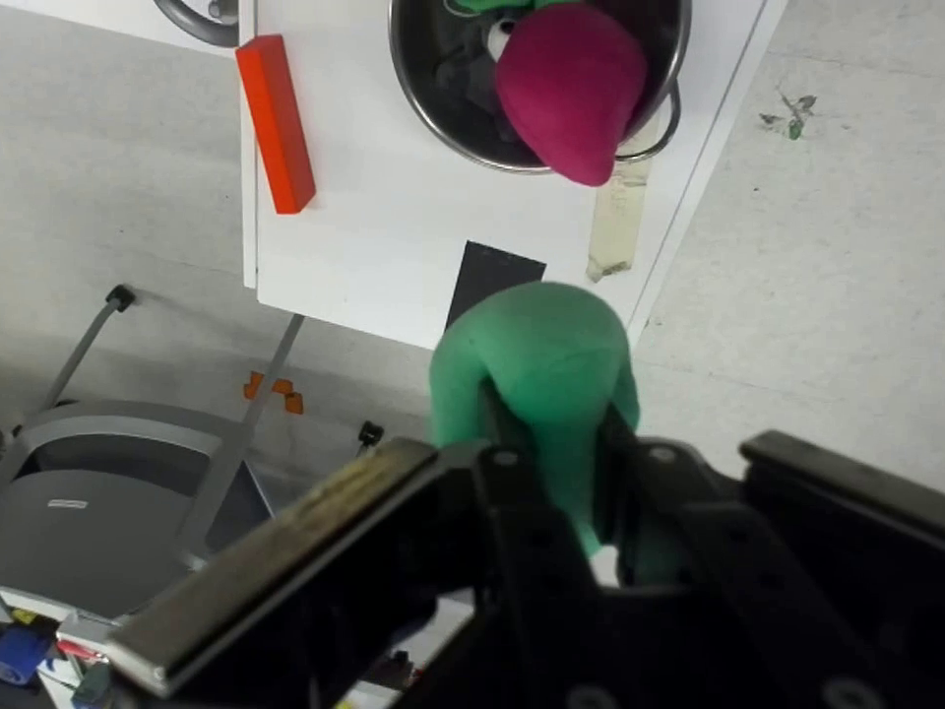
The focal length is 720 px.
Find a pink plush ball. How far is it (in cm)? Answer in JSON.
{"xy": [573, 70], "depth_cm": 28.2}
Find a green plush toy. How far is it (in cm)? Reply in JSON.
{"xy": [537, 341], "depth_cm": 15.7}
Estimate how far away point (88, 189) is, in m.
1.478
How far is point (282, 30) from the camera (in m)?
0.375
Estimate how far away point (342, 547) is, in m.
0.101
